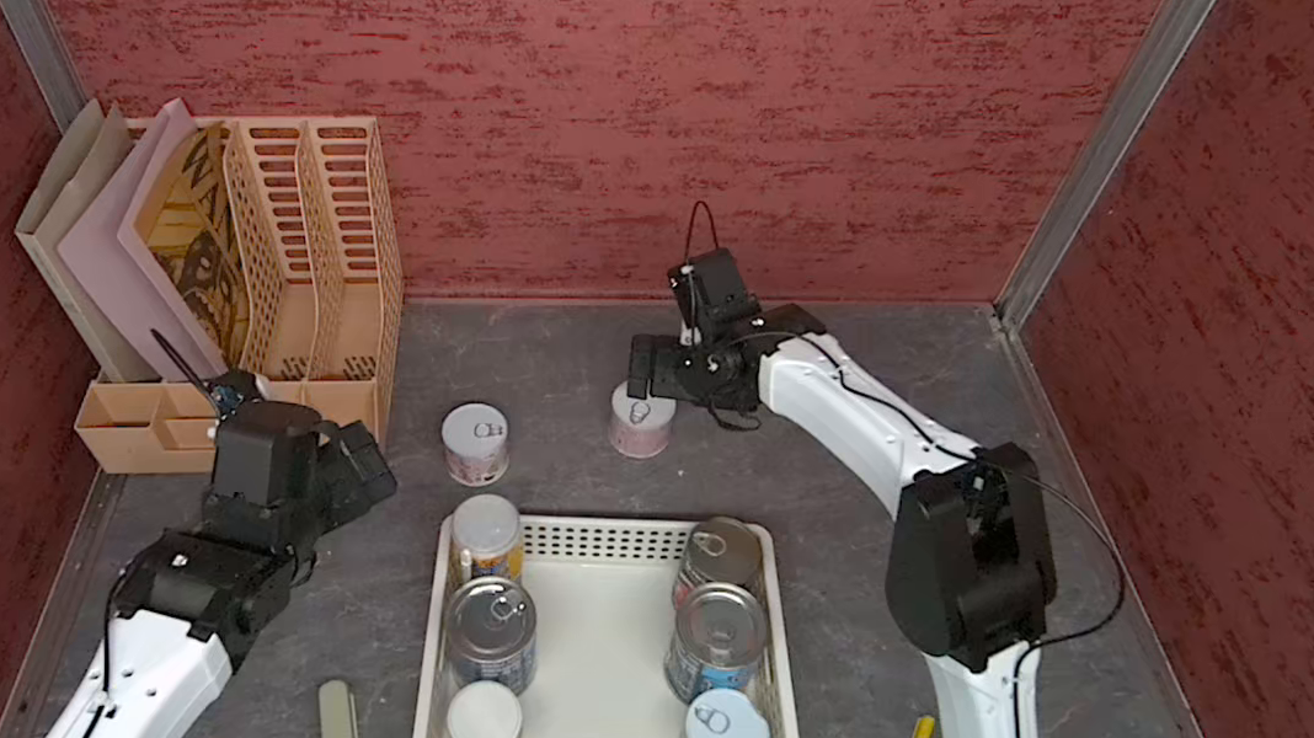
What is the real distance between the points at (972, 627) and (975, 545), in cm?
5.9
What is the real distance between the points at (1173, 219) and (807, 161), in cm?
39.3
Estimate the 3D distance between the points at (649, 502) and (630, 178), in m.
0.403
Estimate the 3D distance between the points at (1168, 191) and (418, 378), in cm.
88.6
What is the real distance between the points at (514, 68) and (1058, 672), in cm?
86.0
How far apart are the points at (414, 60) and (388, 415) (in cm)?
41.8
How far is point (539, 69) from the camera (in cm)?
99.4
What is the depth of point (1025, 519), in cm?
58.1
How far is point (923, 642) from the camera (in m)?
0.603
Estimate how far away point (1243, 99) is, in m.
0.868
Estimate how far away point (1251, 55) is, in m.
0.862
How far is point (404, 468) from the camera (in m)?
1.070
